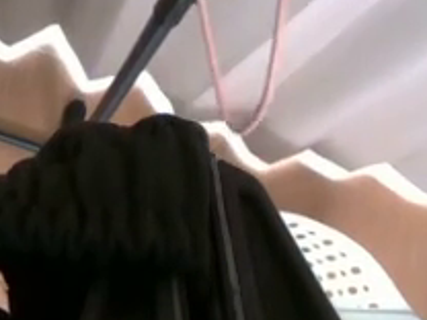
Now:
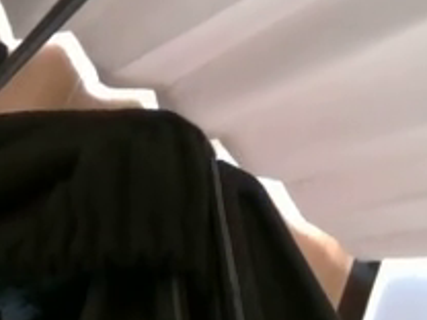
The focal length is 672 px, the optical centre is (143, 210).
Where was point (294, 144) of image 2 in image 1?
[392, 124]
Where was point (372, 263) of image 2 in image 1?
out of view
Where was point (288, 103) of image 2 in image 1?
[375, 87]
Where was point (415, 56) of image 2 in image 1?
out of view
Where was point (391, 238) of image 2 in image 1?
out of view
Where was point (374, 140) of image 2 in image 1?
out of view
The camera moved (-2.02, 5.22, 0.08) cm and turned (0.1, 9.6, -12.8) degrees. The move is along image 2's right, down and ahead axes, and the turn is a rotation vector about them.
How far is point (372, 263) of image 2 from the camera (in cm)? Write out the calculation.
In image 1: out of view, so can't triangulate
Estimated depth ≈ 165.9 cm
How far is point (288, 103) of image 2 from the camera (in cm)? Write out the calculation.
In image 1: (375, 87)
Lens distortion: small
Without the rotation = (375, 87) rotated by (-0.1, -9.6, 12.8) degrees = (276, 133)
Disparity in y = 133 - 103 = 30 px
Pixels from centre = 133 - 210 = -77 px
Depth = (focal length · move down - pixels from centre · move ahead) / disparity = (672 · 5.22 - (-77) · 0.08) / 30 = (3507.84 - (-6.16)) / 30 = 3514 / 30 = 117.1 cm
